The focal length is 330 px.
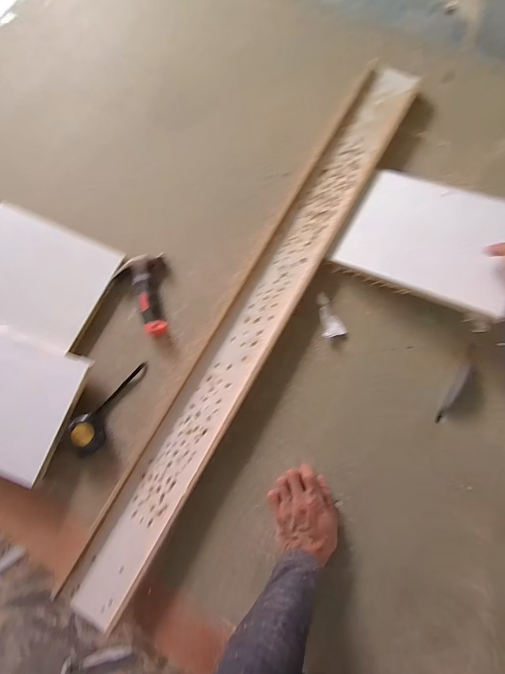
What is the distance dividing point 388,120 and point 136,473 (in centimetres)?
82.3

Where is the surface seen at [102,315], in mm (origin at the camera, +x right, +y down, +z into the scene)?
(-288, -39, 619)

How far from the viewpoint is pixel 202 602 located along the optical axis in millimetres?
499

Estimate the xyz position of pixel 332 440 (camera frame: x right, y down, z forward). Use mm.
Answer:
(136, 181, 571)

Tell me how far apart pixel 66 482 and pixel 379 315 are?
2.042 feet

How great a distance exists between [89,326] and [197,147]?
43.6 cm

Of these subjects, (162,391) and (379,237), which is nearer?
(162,391)

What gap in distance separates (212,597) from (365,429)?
37.0 cm

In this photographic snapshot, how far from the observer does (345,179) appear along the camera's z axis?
683mm

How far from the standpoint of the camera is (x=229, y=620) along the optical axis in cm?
48.9

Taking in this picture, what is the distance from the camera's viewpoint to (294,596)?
1.372 feet

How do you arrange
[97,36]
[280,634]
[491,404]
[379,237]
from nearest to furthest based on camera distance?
[280,634] → [491,404] → [379,237] → [97,36]

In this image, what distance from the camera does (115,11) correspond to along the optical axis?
82.6cm

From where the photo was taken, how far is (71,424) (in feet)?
1.750

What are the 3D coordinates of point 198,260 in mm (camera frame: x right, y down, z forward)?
(-110, -148, 662)

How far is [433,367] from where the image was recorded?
0.595 metres

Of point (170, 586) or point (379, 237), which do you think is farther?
point (379, 237)

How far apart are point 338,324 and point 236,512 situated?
0.372 metres

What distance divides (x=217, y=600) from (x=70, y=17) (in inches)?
50.43

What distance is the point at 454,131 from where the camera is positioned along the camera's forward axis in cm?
74.5

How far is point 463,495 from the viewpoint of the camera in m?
0.547

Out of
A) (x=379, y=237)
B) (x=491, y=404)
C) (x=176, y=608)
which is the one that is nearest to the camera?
(x=176, y=608)

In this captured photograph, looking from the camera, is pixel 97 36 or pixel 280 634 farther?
pixel 97 36
